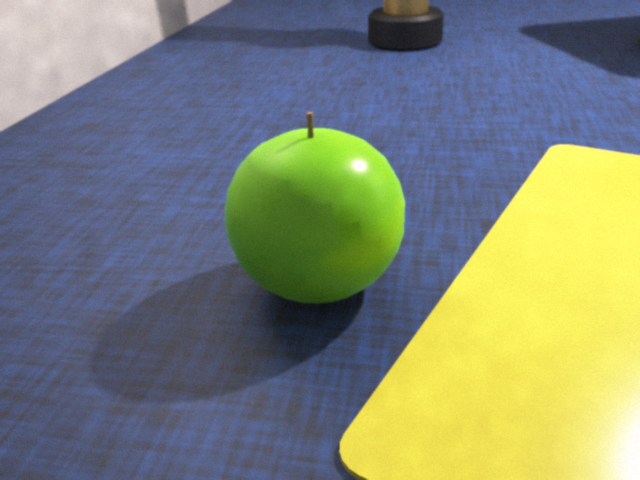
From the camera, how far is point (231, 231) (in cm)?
24.5

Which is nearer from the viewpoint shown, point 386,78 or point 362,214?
point 362,214

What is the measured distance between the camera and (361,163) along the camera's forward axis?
23.5 cm

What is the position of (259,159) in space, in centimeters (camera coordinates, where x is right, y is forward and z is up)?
(-2.4, 24.1, 3.2)

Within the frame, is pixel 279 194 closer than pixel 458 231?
Yes

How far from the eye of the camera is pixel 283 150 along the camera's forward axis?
0.782 feet

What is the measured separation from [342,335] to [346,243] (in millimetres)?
42

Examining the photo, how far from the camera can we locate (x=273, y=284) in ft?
0.795

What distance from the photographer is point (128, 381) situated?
230mm

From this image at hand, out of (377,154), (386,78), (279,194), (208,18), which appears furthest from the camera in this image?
(208,18)

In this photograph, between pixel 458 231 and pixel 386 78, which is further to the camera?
pixel 386 78

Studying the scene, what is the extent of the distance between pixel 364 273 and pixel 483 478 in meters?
0.088

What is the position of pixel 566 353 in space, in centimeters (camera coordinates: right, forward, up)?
(9.3, 22.9, -4.3)

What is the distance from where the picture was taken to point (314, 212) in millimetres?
224

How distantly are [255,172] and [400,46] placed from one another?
0.454 metres

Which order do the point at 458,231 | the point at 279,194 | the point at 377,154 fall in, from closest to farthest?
the point at 279,194
the point at 377,154
the point at 458,231

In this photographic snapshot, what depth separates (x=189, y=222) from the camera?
337mm

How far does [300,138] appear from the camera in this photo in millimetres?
244

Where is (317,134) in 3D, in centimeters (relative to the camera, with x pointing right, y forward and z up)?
(-0.1, 24.7, 4.3)

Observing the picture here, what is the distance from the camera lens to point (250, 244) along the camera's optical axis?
0.775 feet

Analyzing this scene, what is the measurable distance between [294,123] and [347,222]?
25.8cm

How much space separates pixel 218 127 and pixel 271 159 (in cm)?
24.5

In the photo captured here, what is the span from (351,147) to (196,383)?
0.109 m
